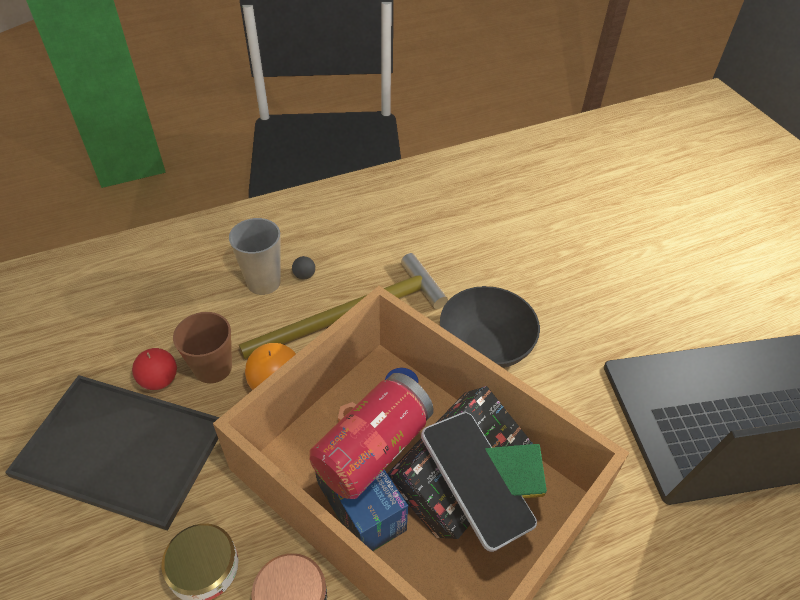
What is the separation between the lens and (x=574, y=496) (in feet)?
2.961

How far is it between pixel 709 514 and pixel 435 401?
388mm

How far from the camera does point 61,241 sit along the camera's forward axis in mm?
2425

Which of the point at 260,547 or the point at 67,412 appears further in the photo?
the point at 67,412

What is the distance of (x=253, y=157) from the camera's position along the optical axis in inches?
79.46

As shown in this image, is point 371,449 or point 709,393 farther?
point 709,393

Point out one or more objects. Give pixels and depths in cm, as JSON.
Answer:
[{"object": "cup", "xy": [259, 263], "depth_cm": 105.7}]

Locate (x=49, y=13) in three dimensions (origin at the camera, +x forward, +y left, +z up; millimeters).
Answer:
(2110, 1076, 880)

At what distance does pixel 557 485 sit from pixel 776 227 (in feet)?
2.288

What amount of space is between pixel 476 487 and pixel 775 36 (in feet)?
3.904

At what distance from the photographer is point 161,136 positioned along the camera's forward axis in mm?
2831

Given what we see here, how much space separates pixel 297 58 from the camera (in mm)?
2007

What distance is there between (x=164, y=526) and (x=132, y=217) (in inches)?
74.15

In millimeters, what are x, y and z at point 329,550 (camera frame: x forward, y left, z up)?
(809, 83, -295)

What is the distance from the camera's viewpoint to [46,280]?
1.137 meters

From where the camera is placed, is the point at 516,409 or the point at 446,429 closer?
the point at 446,429

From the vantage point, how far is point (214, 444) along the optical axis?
943mm

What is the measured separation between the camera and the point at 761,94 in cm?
148.1
